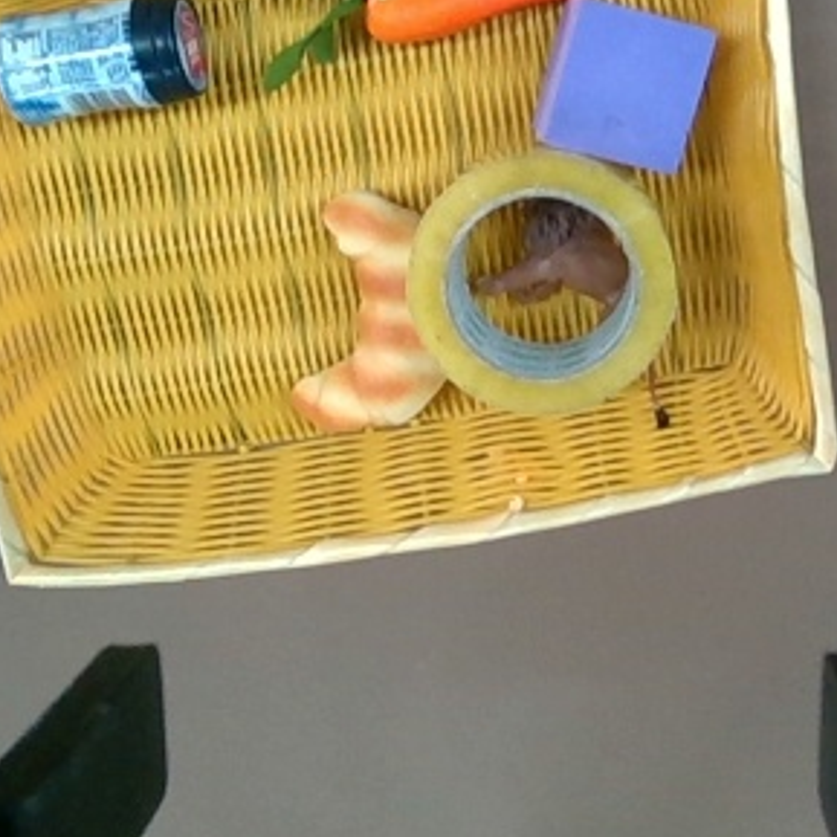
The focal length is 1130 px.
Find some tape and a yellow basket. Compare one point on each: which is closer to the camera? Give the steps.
Tape: pixel (516, 375), depth ≈ 47.6 cm
Yellow basket: pixel (128, 279), depth ≈ 54.1 cm
Depths: 47.6 < 54.1
Closer to the camera: tape
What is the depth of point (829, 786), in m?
0.14
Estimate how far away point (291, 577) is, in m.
0.58
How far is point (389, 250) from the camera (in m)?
0.51
